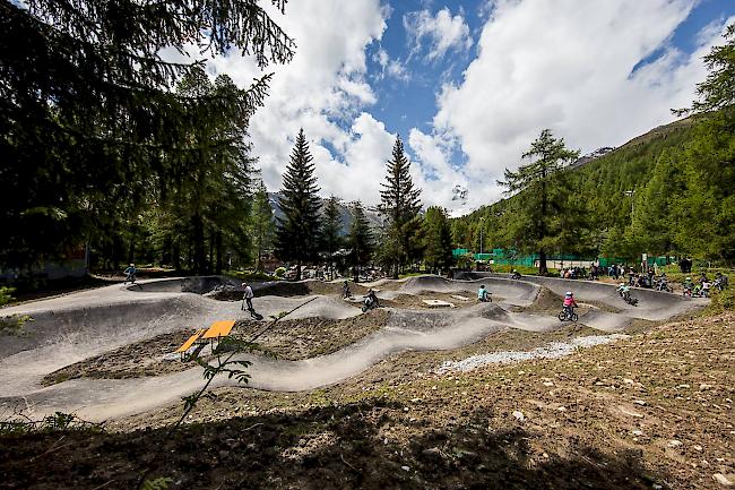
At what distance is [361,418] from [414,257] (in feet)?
146

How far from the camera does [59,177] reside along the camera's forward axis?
4.17m

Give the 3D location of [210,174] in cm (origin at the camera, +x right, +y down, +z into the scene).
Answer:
(-242, -108, 515)

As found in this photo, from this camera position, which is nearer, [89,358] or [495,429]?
[495,429]

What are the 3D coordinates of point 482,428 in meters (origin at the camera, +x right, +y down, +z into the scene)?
(1.50, 2.39, 4.36)

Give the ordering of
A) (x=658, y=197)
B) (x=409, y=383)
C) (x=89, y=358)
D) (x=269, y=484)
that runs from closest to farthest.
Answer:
(x=269, y=484) → (x=409, y=383) → (x=89, y=358) → (x=658, y=197)

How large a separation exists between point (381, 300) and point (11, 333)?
66.1ft

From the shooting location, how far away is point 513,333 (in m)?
14.8

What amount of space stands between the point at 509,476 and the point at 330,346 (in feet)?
35.6

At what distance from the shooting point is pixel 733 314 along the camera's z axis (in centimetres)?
1111

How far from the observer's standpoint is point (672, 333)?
33.6ft

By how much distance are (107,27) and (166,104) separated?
1.20 meters

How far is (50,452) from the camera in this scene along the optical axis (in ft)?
11.5

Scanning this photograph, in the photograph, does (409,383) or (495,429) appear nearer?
(495,429)

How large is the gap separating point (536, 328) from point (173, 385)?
15.6 m

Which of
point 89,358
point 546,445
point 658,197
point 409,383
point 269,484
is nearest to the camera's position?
point 269,484

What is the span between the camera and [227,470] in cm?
328

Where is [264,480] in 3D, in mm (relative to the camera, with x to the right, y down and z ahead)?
(-961, 2184, 3102)

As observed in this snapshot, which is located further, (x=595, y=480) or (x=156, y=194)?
(x=156, y=194)

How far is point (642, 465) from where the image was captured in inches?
143

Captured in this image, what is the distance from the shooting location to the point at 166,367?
11.4 meters

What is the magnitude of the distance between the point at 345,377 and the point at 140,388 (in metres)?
5.86

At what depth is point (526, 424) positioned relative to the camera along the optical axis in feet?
14.7
